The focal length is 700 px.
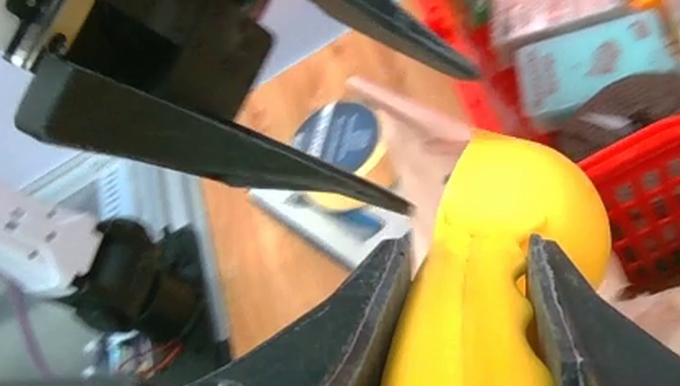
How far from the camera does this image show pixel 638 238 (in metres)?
0.416

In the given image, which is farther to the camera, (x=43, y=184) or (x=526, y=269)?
(x=43, y=184)

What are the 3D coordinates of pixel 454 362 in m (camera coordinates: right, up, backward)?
(0.016, -0.023, -0.094)

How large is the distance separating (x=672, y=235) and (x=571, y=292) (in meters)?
0.375

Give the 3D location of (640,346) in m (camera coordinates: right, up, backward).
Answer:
(0.038, -0.019, -0.083)

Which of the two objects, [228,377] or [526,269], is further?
[526,269]

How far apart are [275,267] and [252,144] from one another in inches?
19.28

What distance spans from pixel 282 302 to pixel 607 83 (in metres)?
0.365

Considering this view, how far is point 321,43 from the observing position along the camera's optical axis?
0.847 m

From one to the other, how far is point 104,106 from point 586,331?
0.149 meters

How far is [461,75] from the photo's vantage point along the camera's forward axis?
247 mm

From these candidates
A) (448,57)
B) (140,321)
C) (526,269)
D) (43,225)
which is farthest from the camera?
(140,321)

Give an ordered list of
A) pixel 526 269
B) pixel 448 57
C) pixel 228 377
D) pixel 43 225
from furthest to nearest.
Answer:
pixel 43 225, pixel 448 57, pixel 526 269, pixel 228 377

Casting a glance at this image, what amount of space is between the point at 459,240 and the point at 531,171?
0.122 feet

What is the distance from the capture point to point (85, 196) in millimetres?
909

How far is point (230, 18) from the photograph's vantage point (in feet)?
0.797

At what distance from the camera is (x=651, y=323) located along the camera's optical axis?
312 millimetres

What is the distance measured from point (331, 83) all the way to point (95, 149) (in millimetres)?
613

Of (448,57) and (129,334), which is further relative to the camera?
(129,334)

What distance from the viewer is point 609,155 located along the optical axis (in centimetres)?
31.4

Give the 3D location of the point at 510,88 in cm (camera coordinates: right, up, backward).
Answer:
(14.1, 8.6, -56.1)

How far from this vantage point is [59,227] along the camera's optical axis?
59.5 centimetres

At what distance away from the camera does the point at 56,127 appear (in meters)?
0.190
